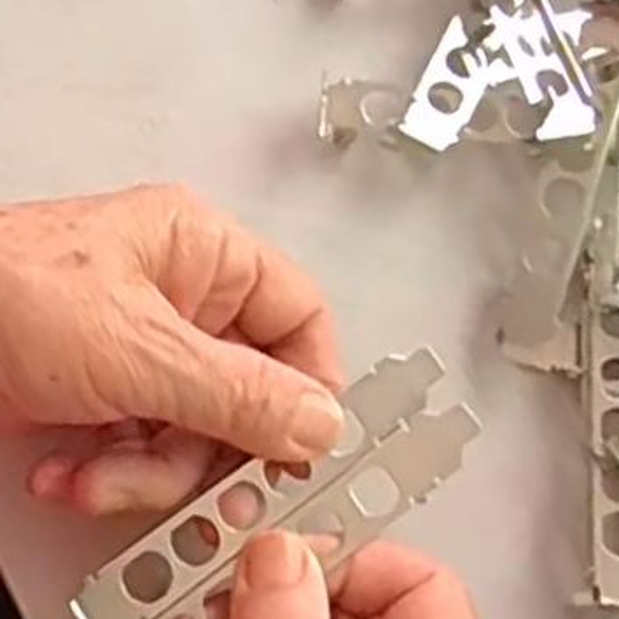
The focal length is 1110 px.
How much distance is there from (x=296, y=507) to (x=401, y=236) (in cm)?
10.3

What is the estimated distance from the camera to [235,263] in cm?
30.0

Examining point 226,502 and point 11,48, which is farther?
point 11,48

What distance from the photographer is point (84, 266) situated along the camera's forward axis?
271mm

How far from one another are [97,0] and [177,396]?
16.2 centimetres

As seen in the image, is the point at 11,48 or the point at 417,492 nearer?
the point at 417,492

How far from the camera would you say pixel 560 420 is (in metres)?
0.358

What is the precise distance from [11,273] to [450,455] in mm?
132

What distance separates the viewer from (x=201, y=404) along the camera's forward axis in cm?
28.1

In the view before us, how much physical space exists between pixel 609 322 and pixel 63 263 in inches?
6.98

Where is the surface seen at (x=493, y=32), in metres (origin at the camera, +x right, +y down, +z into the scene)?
(0.061, -0.092, 0.369)

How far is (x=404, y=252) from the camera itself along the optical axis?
366 millimetres

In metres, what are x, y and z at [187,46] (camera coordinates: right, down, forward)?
(-0.041, -0.090, 0.371)

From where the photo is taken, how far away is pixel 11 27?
1.193ft

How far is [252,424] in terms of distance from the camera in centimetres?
29.1

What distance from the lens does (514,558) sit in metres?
0.350

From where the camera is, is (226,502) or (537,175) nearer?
(226,502)

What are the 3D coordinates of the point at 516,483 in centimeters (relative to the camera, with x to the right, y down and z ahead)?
(6.3, 5.3, 35.4)

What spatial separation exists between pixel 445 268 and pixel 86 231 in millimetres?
133

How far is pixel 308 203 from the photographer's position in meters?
0.367

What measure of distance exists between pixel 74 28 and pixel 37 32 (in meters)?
0.012
